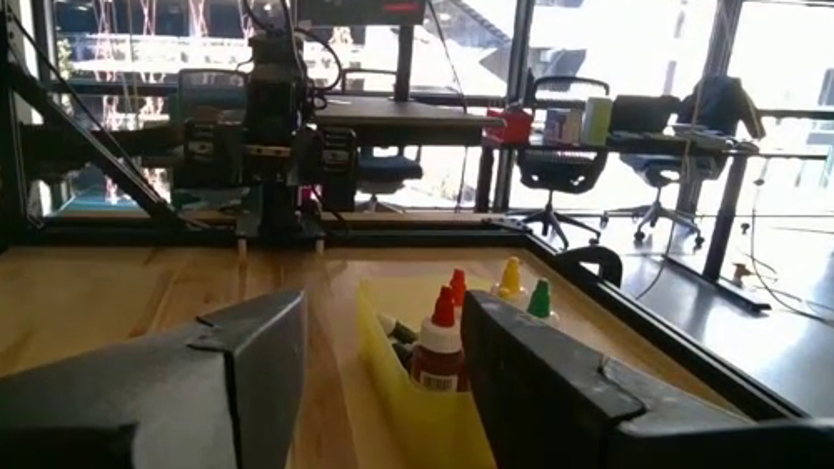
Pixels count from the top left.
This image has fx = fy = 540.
I want to know the distance between the gripper fingertips and the yellow tray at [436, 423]. Roughly is fine. Write numbers in words.
twenty-six centimetres
Camera view: the small bottle at [439, 374] left or right of the gripper?
right
Report fingertip-to-red cap at [442, 317] range. Roughly is fine. Write numbers in words.
twenty-four centimetres
